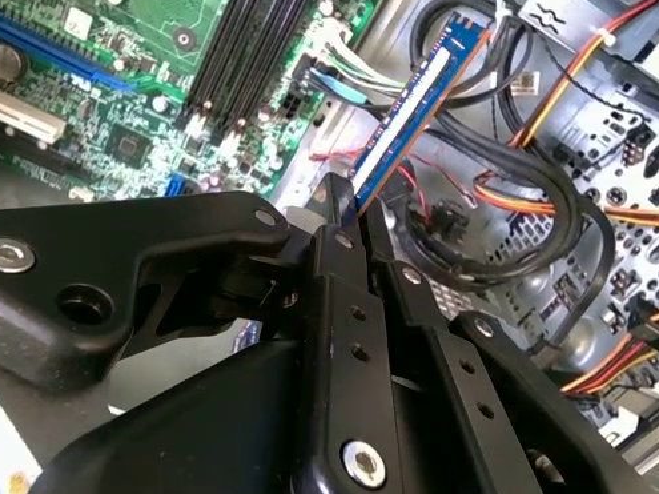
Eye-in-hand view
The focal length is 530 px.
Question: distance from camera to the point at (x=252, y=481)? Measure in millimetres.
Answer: 62 mm.

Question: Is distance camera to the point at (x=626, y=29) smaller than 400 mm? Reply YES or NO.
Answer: YES.

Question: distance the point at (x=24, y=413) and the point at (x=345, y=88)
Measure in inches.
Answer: 9.4 in.

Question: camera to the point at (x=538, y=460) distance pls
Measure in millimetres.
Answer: 92 mm.

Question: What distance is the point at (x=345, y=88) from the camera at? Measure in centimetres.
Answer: 27.4 cm.

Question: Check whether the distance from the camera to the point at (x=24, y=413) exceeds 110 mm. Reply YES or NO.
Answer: NO.

